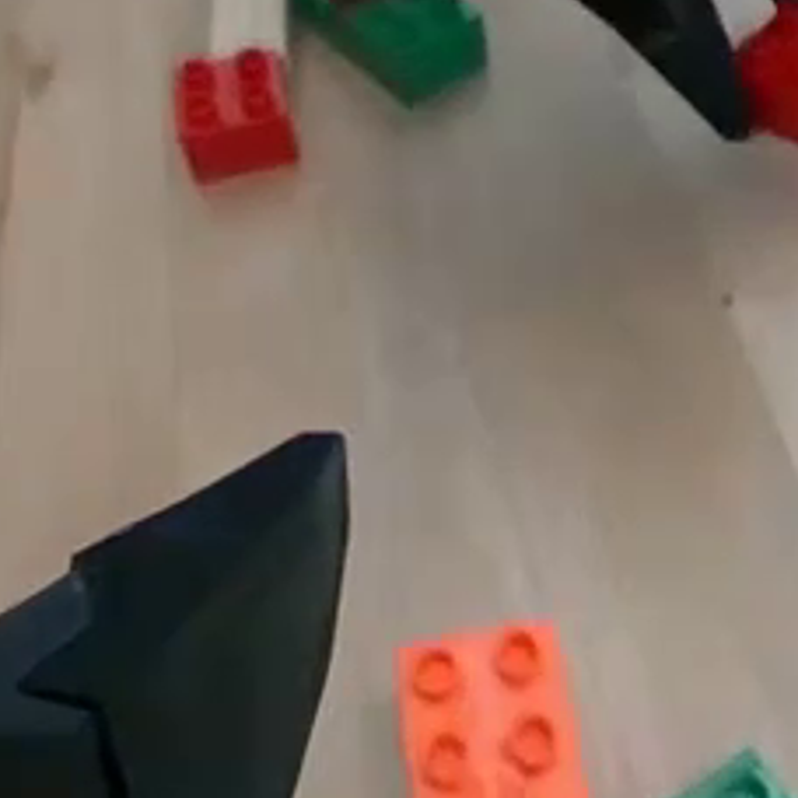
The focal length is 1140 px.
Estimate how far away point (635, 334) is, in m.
0.286
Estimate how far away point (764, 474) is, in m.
0.258
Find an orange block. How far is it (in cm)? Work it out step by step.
Location: (498, 761)
Endpoints: (409, 776), (579, 757)
Size in the image = √((579 - 409)² + (776 - 757)²) = 171 px
Real size ≈ 3.1 cm
Distance from the camera = focal length × real size / size in the image = 1140 × 3.1 / 171 = 20.7 cm
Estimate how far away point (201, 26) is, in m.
0.380
